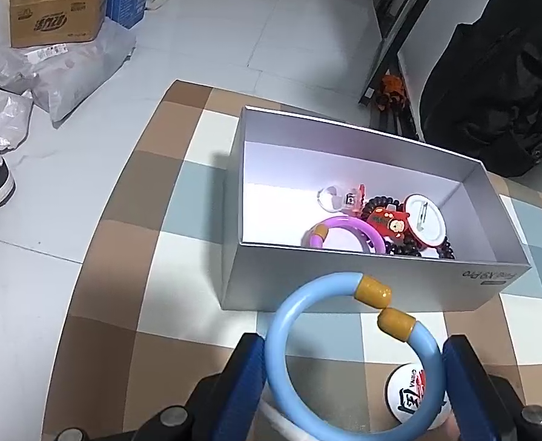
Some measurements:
Prompt: what is distance of the black backpack located at (535, 57) to the camera
Response: Approximately 378 mm

Prompt: What's the range from the camera to the pink-and-white trinket located at (298, 438)?
Response: Approximately 103 mm

Prompt: How far back from the lens is pixel (218, 10)?
Response: Approximately 1389 mm

Prompt: Estimate the distance between the camera and the grey box located at (313, 265).
Response: Approximately 167 mm

